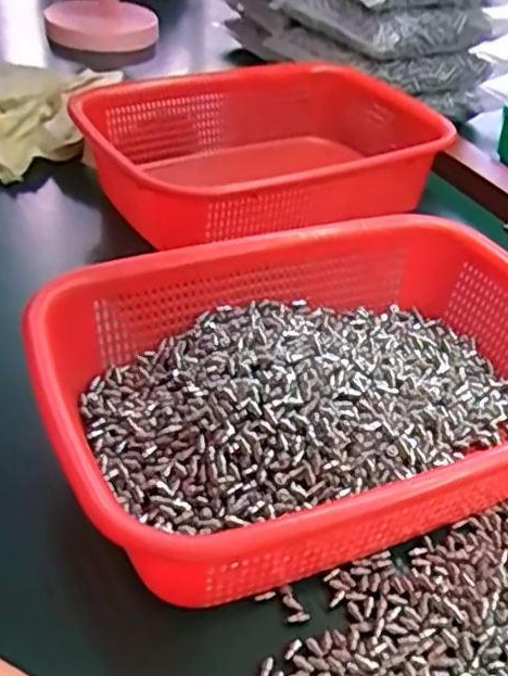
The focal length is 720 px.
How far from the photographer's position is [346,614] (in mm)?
320

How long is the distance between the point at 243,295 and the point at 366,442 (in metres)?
0.134

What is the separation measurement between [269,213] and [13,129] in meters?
0.285

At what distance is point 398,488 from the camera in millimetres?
289

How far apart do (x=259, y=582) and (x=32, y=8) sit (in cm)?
154.1

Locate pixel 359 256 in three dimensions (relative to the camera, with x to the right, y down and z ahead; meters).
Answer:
(0.070, -0.053, 0.474)

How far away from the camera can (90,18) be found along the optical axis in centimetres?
99.5

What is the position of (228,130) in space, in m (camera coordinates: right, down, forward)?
(-0.024, -0.203, 0.726)

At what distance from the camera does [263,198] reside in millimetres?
524

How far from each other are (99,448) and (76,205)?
30.7 centimetres

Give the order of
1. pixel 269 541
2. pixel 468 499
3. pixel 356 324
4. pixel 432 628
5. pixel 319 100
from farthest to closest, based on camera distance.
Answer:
pixel 319 100
pixel 356 324
pixel 468 499
pixel 432 628
pixel 269 541

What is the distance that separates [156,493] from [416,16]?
58.1cm

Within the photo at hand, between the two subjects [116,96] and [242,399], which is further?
[116,96]

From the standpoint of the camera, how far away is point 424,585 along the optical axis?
0.329 metres

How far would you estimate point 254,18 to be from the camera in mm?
948

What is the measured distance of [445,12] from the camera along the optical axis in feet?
2.420

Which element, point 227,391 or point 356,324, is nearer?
point 227,391

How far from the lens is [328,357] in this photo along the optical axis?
0.406m

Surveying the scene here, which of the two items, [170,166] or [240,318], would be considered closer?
[240,318]

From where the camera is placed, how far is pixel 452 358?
0.453 meters

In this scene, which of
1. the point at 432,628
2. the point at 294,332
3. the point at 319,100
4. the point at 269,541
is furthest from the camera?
the point at 319,100

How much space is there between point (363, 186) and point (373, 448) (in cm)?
27.6

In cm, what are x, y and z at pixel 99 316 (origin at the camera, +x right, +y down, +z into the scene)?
(-8.6, -1.1, 41.1)
